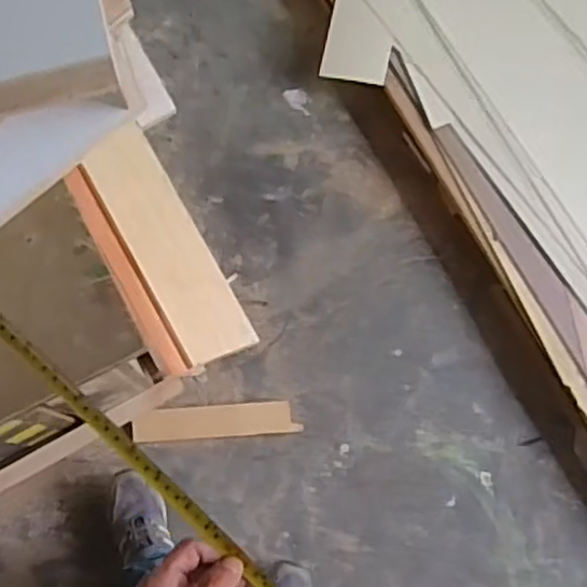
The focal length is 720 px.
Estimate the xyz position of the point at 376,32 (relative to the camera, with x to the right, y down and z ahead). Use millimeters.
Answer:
(143, -463, 1470)

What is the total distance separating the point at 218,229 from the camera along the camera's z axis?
144.0 cm

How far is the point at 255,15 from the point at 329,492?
37.15 inches

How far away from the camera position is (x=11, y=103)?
0.45m

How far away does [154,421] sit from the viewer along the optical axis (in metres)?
1.31

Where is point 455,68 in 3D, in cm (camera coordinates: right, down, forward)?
(28.0, -38.6, 143.2)

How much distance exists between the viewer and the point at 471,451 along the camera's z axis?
4.472ft

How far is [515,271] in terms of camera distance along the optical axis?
1.40m

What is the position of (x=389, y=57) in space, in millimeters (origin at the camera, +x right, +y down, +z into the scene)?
(167, -416, 1458)

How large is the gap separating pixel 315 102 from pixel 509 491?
82.8 centimetres

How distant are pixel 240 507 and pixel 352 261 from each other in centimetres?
51.5

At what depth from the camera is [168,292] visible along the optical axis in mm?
1319

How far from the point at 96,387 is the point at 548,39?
1.14m

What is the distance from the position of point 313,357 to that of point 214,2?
74.0cm

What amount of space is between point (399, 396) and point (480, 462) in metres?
0.19

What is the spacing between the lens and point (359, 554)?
128.3 centimetres

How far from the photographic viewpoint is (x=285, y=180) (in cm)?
146.8

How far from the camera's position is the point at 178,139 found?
4.854 feet
